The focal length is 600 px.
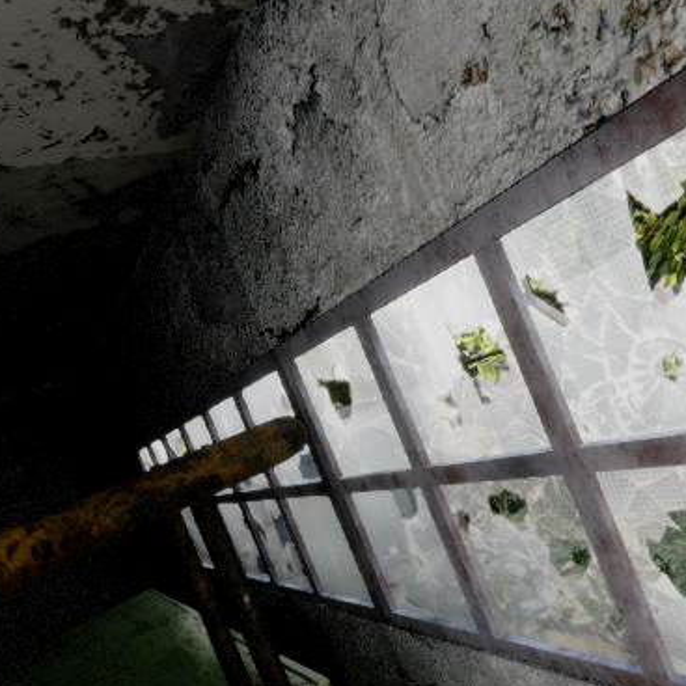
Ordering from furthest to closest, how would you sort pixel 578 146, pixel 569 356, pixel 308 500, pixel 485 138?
pixel 569 356 → pixel 308 500 → pixel 485 138 → pixel 578 146

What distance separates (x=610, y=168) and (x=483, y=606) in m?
2.84

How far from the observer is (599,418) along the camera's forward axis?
19.4 m

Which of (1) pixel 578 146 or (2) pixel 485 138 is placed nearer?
(1) pixel 578 146

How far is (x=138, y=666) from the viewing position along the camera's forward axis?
213 inches

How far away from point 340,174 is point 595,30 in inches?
69.1

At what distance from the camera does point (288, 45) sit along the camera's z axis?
358 cm

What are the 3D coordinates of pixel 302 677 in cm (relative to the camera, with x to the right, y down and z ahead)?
(-23, 210, 371)

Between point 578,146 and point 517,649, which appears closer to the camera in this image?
point 578,146

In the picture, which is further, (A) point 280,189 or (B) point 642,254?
(B) point 642,254

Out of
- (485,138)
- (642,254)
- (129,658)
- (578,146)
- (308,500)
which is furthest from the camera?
(642,254)

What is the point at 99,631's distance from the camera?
293 inches

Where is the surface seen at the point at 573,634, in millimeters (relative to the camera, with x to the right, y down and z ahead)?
(2492, 3144, 6015)

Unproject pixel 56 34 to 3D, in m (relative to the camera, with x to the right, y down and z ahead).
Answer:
(-1.49, -1.64, 3.49)

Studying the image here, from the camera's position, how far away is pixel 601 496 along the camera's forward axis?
265cm

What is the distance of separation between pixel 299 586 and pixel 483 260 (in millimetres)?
5132

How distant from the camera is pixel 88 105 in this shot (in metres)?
4.20

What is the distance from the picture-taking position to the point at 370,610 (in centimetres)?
518

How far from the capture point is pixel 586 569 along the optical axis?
9.38 metres

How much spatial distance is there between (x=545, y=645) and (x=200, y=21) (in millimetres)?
4226

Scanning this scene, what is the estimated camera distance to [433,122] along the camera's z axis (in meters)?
2.78

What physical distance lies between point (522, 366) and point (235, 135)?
280cm

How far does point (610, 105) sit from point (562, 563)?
415 inches
